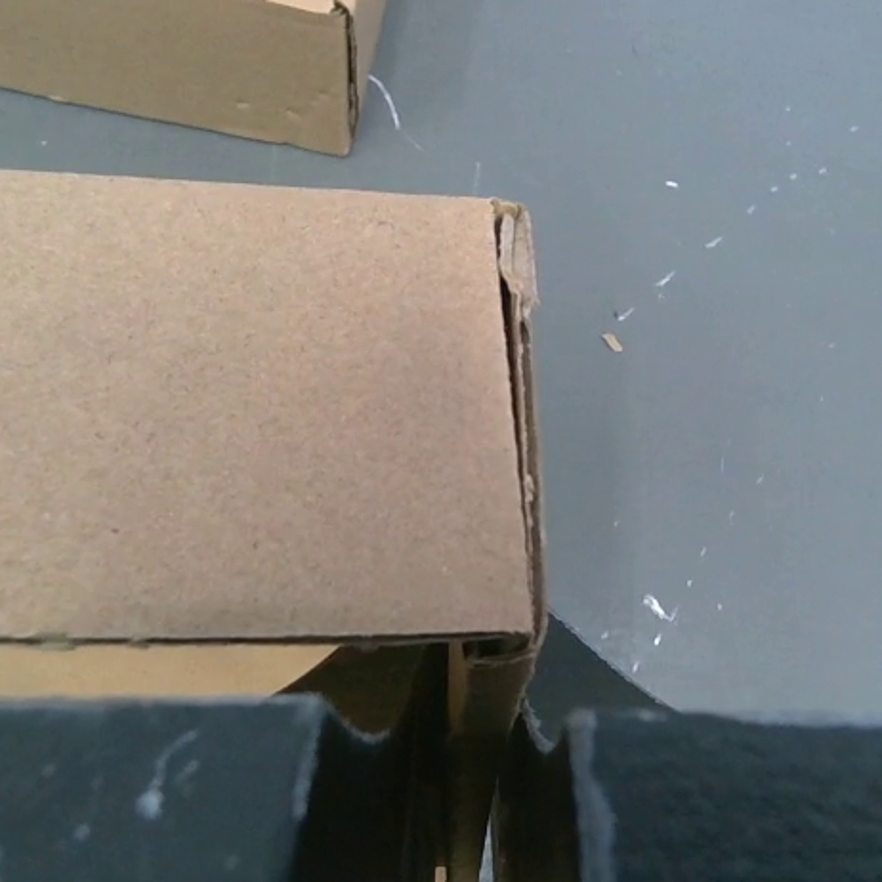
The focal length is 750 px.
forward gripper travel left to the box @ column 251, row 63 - 168 millimetres.
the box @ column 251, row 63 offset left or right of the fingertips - Left by 74 millimetres.
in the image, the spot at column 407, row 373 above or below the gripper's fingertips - Above.
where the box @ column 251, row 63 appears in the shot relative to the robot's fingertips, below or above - Above.
